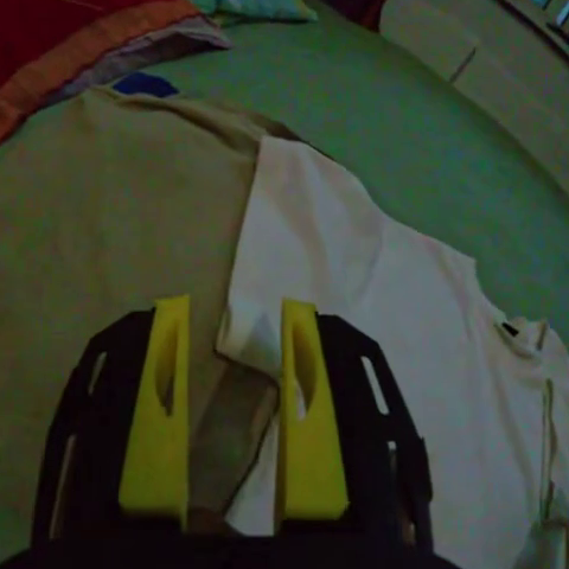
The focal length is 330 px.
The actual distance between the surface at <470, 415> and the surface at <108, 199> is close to sixty-one centimetres.
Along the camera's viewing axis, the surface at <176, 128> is forty-one centimetres out.
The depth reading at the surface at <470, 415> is forty-nine centimetres.
